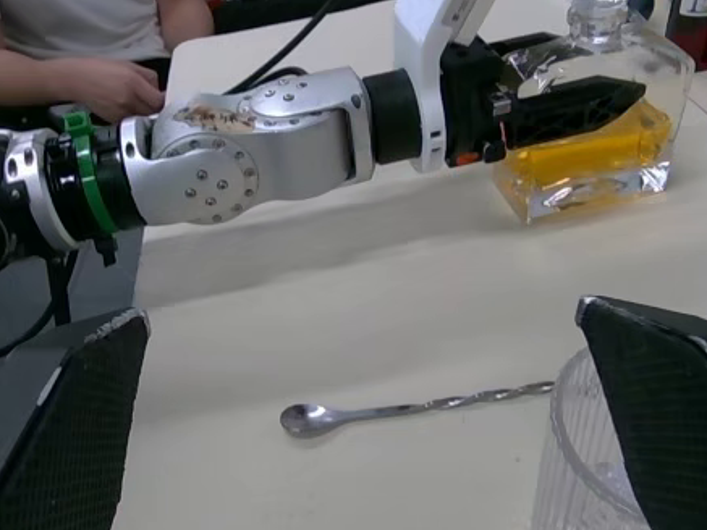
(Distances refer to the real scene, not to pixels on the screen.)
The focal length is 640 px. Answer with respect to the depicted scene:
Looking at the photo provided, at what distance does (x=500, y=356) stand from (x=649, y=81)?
0.548ft

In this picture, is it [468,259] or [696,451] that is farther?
[468,259]

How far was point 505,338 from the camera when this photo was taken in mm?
324

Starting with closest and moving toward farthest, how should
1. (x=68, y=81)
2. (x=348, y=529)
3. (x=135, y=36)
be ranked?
(x=348, y=529), (x=68, y=81), (x=135, y=36)

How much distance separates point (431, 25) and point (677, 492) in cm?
26.5

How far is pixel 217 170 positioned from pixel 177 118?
36 mm

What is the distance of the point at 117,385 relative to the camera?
0.086m

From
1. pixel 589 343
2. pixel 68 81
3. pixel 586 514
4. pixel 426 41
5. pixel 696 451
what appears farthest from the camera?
pixel 68 81

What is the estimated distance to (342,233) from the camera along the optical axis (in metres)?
0.397

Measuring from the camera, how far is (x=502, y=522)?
254 millimetres

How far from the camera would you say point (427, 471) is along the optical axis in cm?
27.3

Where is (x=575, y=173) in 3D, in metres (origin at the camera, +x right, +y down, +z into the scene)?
(0.126, -0.052, 0.372)

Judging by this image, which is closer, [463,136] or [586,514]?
[586,514]

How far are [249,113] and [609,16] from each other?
192mm

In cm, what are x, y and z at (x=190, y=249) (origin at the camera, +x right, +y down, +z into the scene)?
(-10.4, -1.0, 39.9)

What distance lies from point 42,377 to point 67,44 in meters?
1.041

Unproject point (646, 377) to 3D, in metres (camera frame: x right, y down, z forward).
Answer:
(0.039, 0.015, 0.088)

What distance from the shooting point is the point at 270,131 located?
31.3 cm

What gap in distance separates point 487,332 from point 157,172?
186 millimetres

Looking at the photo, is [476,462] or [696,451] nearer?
[696,451]

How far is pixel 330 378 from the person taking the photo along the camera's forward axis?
0.315 metres

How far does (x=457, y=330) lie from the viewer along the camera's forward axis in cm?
33.1

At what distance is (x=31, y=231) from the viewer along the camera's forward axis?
0.316 meters
